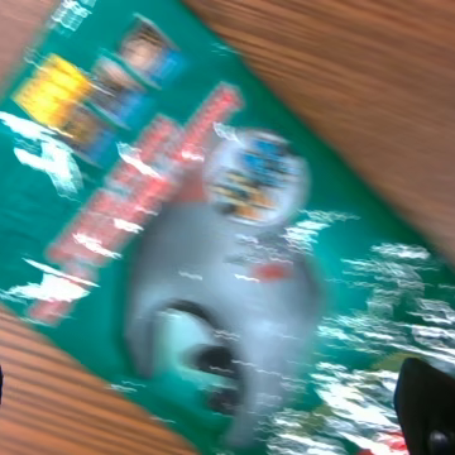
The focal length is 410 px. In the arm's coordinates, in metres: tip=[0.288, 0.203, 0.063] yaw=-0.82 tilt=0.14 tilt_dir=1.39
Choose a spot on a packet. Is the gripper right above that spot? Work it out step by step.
Packet: pixel (156, 216)
Spot straight below the gripper: (214, 254)
Error right in the image ≈ -0.023 m
Error up in the image ≈ 0.015 m
Image right, in the arm's axes = (cos(yaw), sin(yaw)) = (cos(-0.82), sin(-0.82)) = (0.682, -0.731)
Image up, in the arm's axes = (-sin(yaw), cos(yaw)) = (0.731, 0.682)
Move = error right × image right + error up × image up = -0.023 × (0.682, -0.731) + 0.015 × (0.731, 0.682) = (-0.005, 0.027) m
New position = tip + move = (0.288, 0.203) + (-0.005, 0.027) = (0.283, 0.230) m
Distance to move = √((-0.005)² + 0.027²) = 0.027 m
Lined up (within 0.02 m)? 0.027 ≥ 0.02, so no
